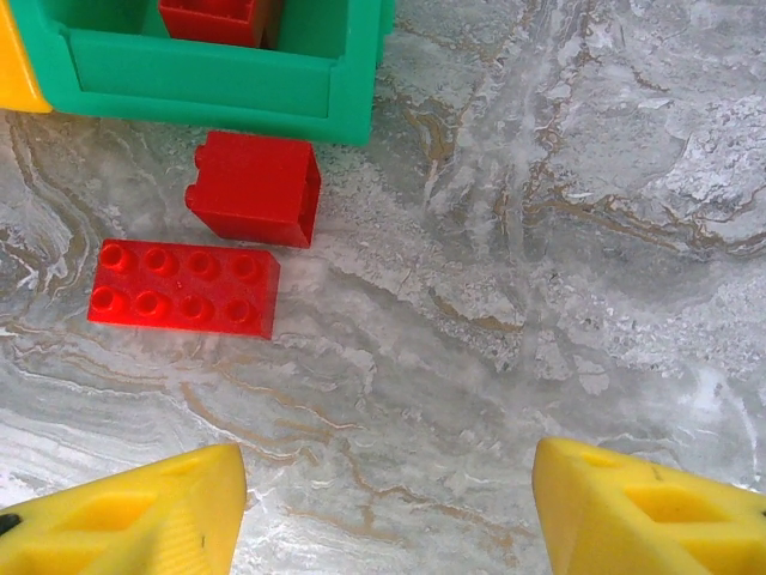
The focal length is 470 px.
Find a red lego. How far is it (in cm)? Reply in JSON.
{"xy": [200, 288], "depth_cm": 16.9}
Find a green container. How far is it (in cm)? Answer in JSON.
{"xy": [104, 59], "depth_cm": 16.2}
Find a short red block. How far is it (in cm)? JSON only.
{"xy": [235, 23], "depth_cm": 16.1}
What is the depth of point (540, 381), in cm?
18.4
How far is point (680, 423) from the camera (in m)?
0.181
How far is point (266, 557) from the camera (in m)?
0.170
